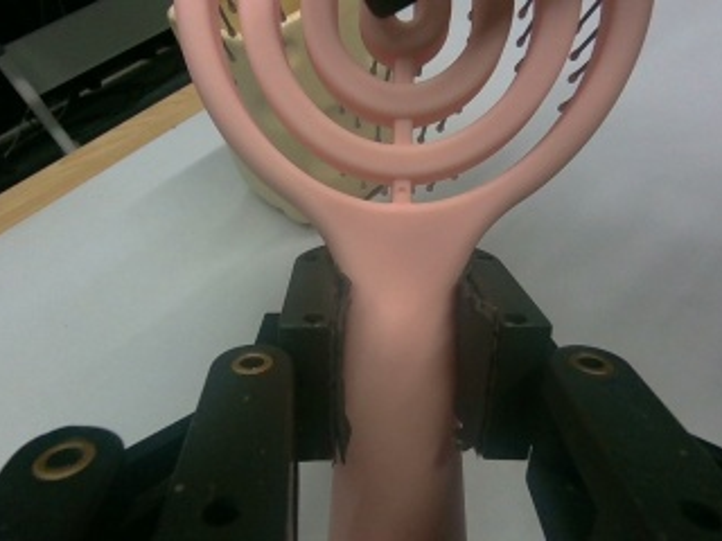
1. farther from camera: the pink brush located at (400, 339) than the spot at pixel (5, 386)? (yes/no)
no
